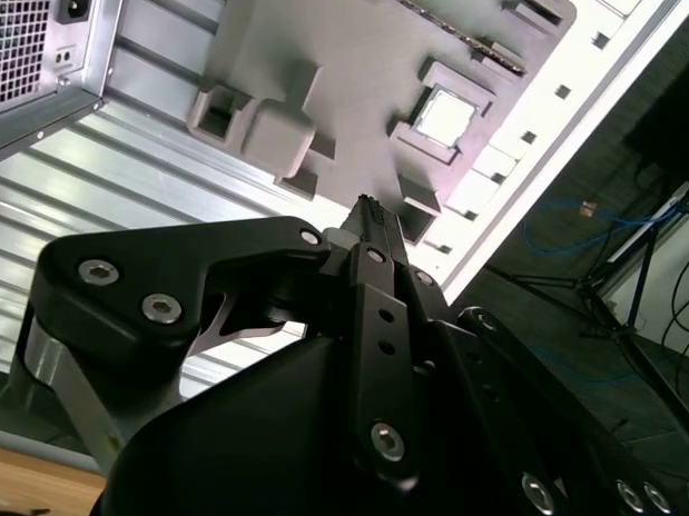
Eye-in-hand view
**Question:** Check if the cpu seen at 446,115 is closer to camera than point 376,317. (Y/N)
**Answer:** N.

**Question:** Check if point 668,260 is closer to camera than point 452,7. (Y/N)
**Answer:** N.

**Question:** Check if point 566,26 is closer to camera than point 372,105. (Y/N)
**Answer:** Y.

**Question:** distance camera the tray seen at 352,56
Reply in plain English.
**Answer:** Measured from the camera, the tray seen at 352,56 is 0.316 m away.

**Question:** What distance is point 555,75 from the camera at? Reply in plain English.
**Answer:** In camera coordinates, point 555,75 has a depth of 0.328 m.

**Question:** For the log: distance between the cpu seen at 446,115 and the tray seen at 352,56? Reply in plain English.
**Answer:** Going straight from the cpu seen at 446,115 to the tray seen at 352,56 covers 0.081 m.

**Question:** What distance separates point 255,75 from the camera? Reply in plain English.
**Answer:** From the viewpoint of this photo, point 255,75 is 0.324 m away.

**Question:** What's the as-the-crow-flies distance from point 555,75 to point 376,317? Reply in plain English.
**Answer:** The real-world distance between point 555,75 and point 376,317 is approximately 0.315 m.

